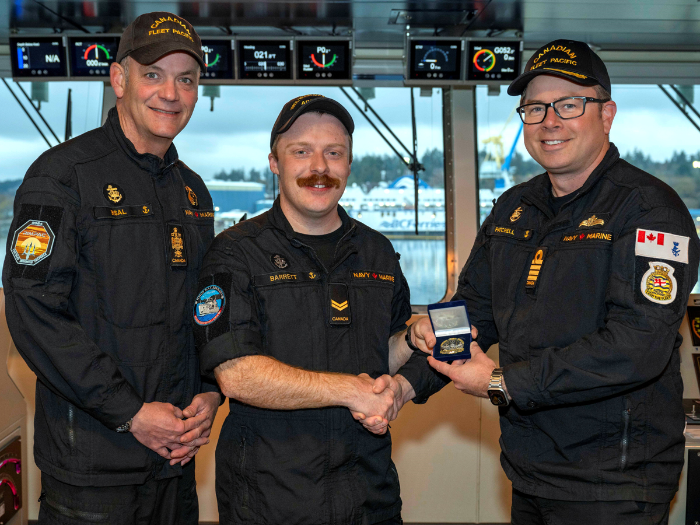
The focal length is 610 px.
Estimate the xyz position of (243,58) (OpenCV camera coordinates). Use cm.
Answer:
(-60, -115, 346)

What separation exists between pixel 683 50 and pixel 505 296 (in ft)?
10.7

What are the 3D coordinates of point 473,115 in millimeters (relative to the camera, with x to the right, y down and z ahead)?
(850, -1007, 4215)

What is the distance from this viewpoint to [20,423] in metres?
2.34

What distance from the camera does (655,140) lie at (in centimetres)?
438

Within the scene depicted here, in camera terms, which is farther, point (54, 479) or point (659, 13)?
point (659, 13)

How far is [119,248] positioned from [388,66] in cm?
289

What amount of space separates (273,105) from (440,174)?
1.25m

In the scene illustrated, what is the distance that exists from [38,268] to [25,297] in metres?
0.08

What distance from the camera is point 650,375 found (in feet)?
5.18

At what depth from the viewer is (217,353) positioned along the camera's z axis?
1.63 m

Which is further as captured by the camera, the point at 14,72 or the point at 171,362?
the point at 14,72

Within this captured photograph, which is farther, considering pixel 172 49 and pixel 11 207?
pixel 11 207

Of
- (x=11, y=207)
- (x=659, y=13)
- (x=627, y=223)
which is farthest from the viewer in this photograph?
(x=11, y=207)

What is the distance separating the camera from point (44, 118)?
4.20 m

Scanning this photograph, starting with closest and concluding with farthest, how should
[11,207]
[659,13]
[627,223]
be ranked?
1. [627,223]
2. [659,13]
3. [11,207]

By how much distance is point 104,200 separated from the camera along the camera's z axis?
66.5 inches

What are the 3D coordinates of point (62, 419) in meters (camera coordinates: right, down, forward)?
(-0.79, 0.43, 1.68)

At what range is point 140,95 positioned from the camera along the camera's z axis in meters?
1.77

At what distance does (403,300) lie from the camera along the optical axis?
200cm

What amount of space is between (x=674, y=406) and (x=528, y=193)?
29.3 inches

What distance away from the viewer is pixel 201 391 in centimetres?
190

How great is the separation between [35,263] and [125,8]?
87.8 inches
